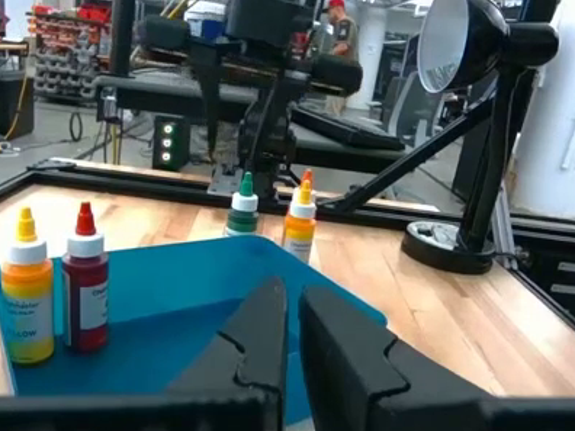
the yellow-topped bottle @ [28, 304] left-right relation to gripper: Left.
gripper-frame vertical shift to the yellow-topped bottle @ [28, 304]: 12.4 cm down.
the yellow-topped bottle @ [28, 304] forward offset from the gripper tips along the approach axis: 20.8 cm.
